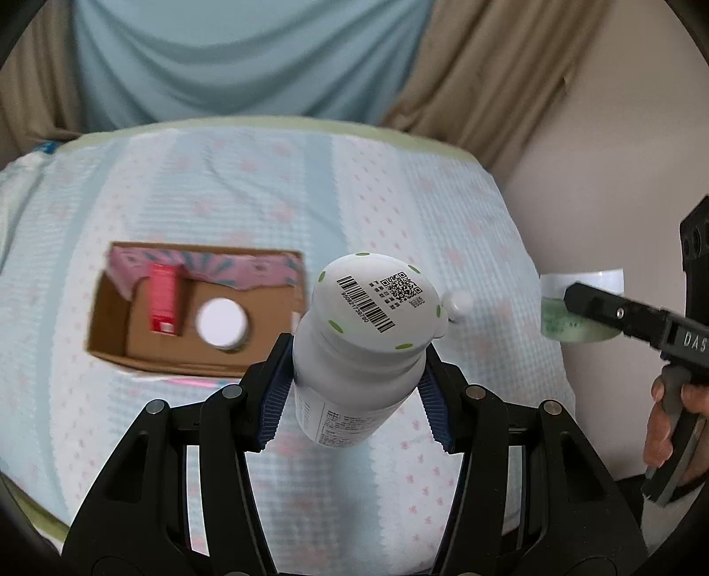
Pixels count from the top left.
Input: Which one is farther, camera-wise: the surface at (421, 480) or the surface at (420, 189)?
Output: The surface at (420, 189).
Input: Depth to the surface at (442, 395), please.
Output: ~0.079 meters.
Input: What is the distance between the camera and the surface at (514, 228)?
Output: ~0.684 meters.
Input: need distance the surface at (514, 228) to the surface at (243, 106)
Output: ~0.935 meters.
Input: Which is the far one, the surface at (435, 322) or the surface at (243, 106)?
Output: The surface at (243, 106).
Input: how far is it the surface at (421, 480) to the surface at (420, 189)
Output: ~0.613 meters.
